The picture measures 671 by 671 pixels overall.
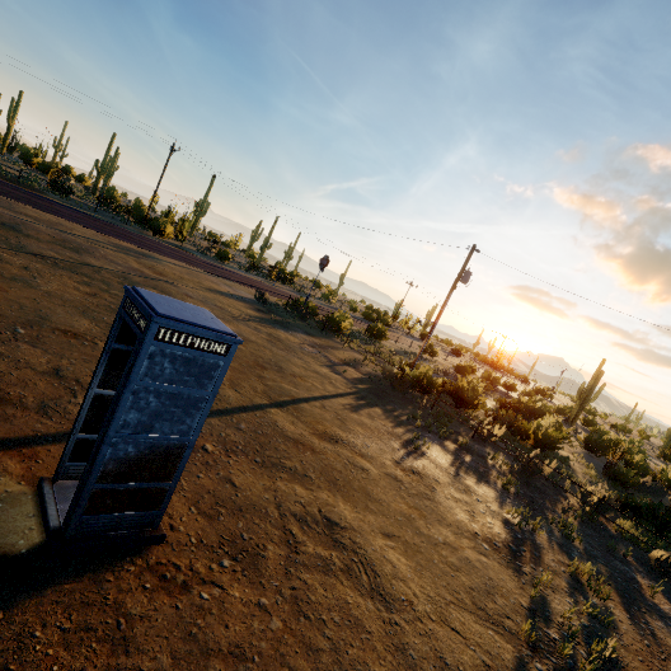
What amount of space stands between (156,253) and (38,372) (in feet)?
68.4

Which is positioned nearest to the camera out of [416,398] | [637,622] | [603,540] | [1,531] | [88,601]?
[88,601]

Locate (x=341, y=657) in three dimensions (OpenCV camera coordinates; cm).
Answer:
(7, 360, 438)

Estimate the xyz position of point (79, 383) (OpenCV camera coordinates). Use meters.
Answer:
(-4.78, 0.92, 7.61)

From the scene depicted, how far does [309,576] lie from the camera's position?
543cm

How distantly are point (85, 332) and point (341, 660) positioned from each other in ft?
29.8

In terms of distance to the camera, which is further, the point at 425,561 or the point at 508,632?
the point at 425,561

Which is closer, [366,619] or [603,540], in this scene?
[366,619]

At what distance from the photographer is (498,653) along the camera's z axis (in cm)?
558

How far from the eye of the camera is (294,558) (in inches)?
222

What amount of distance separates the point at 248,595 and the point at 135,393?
2738mm

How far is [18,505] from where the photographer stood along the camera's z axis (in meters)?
4.48

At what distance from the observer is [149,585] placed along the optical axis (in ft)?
13.9

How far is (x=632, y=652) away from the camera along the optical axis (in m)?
7.17

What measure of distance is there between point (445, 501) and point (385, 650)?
5619 mm

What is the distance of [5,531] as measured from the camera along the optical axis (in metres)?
4.11

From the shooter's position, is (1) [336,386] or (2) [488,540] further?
(1) [336,386]

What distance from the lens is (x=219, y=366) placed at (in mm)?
4526

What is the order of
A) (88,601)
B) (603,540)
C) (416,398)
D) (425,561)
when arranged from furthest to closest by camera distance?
(416,398) > (603,540) > (425,561) > (88,601)

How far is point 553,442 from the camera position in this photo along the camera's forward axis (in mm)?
21119

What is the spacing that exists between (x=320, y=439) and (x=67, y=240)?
52.0ft

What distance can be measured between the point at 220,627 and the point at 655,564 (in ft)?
45.8

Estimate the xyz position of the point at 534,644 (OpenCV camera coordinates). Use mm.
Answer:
(3127, 4872, 6161)
